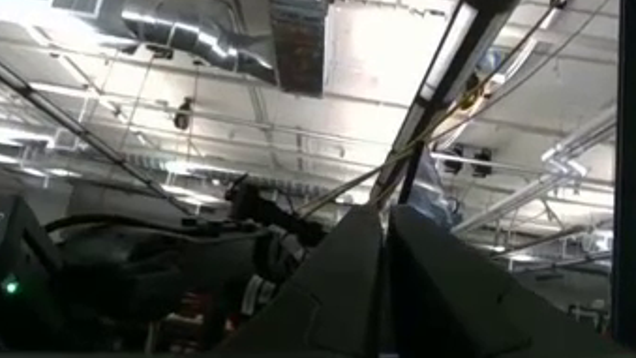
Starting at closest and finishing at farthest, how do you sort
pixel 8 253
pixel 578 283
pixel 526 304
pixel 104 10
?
1. pixel 526 304
2. pixel 8 253
3. pixel 104 10
4. pixel 578 283

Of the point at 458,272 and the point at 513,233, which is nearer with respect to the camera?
the point at 458,272

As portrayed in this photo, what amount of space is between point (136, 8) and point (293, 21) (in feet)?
2.901

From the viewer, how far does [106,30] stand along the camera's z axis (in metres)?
3.243

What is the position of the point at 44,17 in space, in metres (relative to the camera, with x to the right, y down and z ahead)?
(-1.482, -0.874, 3.237)

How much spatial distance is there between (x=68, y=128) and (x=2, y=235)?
4.886 m

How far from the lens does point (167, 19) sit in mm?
3213

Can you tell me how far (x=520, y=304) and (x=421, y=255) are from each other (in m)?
0.017

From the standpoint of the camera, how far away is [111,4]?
3151mm

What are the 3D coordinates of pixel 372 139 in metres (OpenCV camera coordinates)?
(0.438, -0.322, 4.874)

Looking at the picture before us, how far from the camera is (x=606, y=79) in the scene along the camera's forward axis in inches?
134.71

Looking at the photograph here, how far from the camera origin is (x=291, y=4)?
2824mm

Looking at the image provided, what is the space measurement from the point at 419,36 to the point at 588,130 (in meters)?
1.292

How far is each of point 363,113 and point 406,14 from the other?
1.351 metres

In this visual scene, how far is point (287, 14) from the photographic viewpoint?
9.570 feet

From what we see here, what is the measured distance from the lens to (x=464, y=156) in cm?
472.6

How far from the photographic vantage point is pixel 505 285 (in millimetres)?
73

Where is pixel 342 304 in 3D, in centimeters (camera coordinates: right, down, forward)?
(0.3, 1.4, 6.9)

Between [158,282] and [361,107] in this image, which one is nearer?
[158,282]

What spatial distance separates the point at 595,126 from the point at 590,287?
5.323 ft

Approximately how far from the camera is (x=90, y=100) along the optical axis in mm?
4956

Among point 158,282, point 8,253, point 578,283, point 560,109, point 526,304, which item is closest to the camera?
point 526,304

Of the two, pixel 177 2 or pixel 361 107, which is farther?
pixel 361 107
